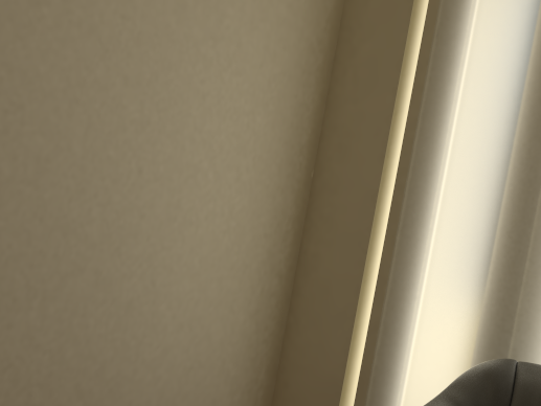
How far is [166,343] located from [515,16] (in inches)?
70.7

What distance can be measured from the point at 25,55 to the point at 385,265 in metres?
1.67

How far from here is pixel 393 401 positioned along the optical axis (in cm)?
368

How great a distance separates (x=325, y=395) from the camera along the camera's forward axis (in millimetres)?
3923

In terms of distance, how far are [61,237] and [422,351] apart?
1460 millimetres

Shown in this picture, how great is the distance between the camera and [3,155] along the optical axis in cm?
285

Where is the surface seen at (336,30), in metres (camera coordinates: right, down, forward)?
(0.28, -0.74, 3.94)

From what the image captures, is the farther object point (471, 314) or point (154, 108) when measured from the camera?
point (471, 314)

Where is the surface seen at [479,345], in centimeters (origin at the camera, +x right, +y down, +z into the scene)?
(78, 53, 345)

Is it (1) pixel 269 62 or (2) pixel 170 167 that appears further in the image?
(1) pixel 269 62

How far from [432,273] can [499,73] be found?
81 centimetres

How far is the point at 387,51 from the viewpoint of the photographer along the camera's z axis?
149 inches

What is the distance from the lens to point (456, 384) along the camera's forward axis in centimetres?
318

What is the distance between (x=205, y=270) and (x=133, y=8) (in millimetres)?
1064

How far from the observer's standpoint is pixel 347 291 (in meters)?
3.87

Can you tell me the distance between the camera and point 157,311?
3467 mm

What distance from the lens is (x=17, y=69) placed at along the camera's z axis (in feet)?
9.26

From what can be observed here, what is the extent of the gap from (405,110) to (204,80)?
91cm

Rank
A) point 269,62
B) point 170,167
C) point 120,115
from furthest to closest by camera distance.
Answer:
1. point 269,62
2. point 170,167
3. point 120,115

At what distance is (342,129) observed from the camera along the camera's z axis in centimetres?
392

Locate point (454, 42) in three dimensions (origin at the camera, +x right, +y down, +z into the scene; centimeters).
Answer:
(72, -63, 357)

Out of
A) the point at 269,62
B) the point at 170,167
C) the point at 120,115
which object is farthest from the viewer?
the point at 269,62

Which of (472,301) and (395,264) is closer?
(472,301)
